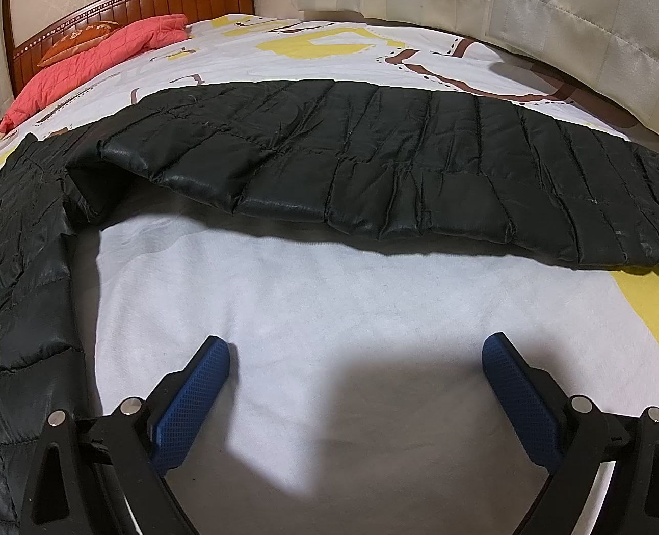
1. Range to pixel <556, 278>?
111mm
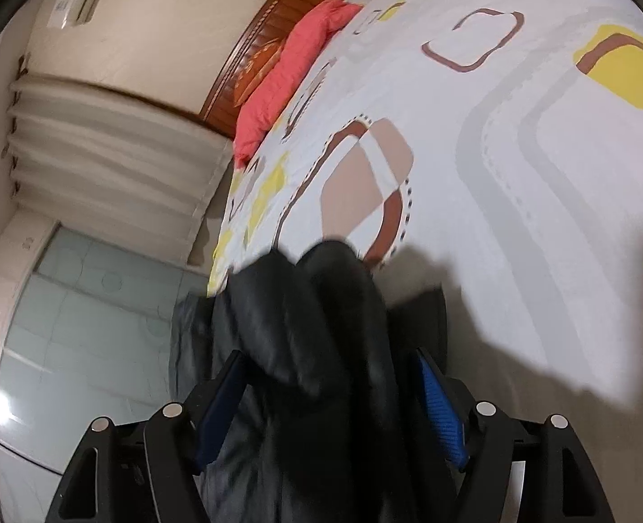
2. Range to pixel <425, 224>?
161mm
